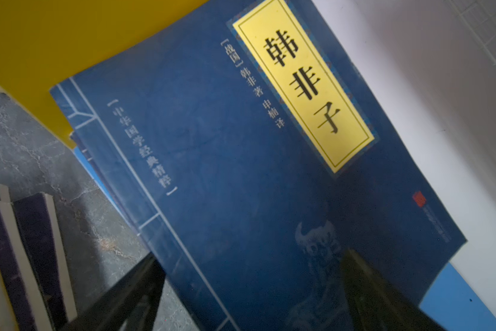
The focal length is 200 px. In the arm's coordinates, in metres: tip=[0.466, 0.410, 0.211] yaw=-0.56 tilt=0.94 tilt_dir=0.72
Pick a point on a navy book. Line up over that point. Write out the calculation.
Navy book: pixel (226, 174)
Spot straight below the gripper: (249, 260)
Offset right in the picture ≈ -0.016 m
Offset up in the picture ≈ 0.035 m
Picture right, in the arm's axes = (cos(yaw), sin(yaw)) = (cos(-0.56), sin(-0.56)) = (0.847, -0.531)
Picture up, in the arm's axes = (-sin(yaw), cos(yaw)) = (0.531, 0.847)
Move = offset right · picture right + offset up · picture up = -0.016 · (0.847, -0.531) + 0.035 · (0.531, 0.847) = (0.005, 0.038) m
Goal = tip + move = (0.466, 0.410) + (0.005, 0.038) = (0.471, 0.448) m
Distance to move = √(0.005² + 0.038²) = 0.038 m
Lined up to begin with (within 0.02 m)? 0.038 ≥ 0.02, so no
